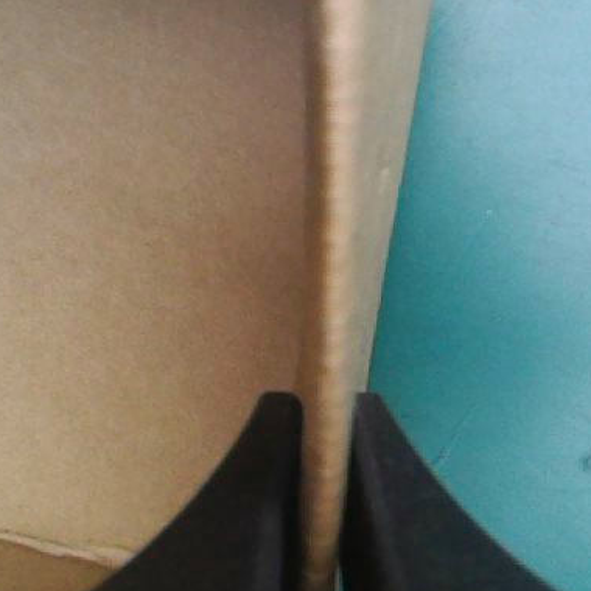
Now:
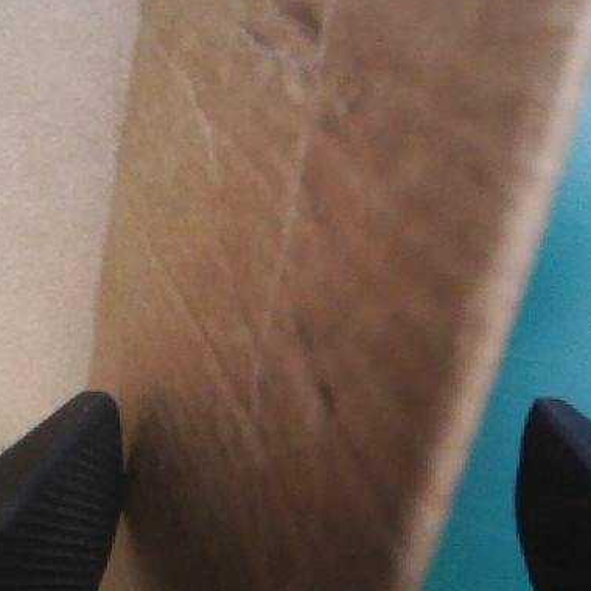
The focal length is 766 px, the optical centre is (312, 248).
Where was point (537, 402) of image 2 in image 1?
on the gripper
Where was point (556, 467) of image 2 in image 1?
on the gripper
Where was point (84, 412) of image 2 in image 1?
on the gripper
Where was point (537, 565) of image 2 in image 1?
on the gripper
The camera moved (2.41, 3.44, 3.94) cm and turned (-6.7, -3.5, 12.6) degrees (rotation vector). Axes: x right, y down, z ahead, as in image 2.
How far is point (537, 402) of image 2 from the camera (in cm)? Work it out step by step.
Match in image 1: it moves with the camera, so can't triangulate
Depth by eye ≈ 11.7 cm
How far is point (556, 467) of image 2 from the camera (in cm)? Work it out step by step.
Match in image 1: it moves with the camera, so can't triangulate
Depth by eye ≈ 10.5 cm
